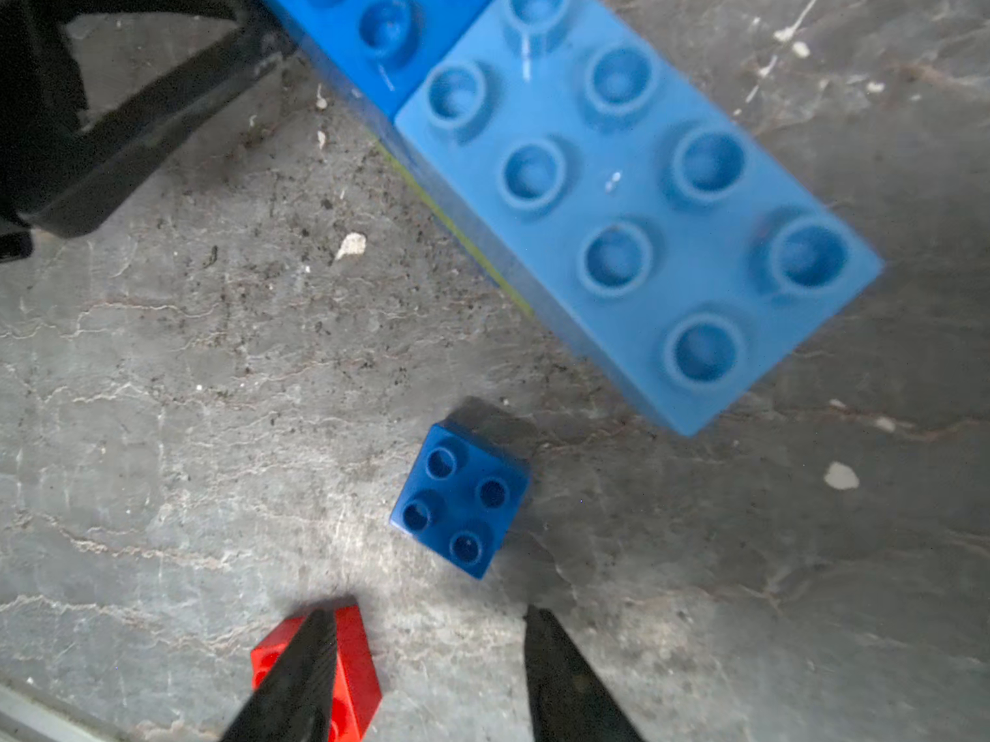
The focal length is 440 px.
Input: If the small blue brick seen at (x=465, y=489) were pulled directly toward the separate light blue long brick seen at (x=664, y=245), would it move to the left or right in the image?
Output: Right
Input: To line the separate light blue long brick seen at (x=664, y=245) up horizontally with the small blue brick seen at (x=465, y=489) in the image, which way should it not slide, right or left?
Output: Right
Input: Which of the separate light blue long brick seen at (x=664, y=245) or the small blue brick seen at (x=465, y=489) could the wrist camera touch with a shorter straight move?
Output: The separate light blue long brick
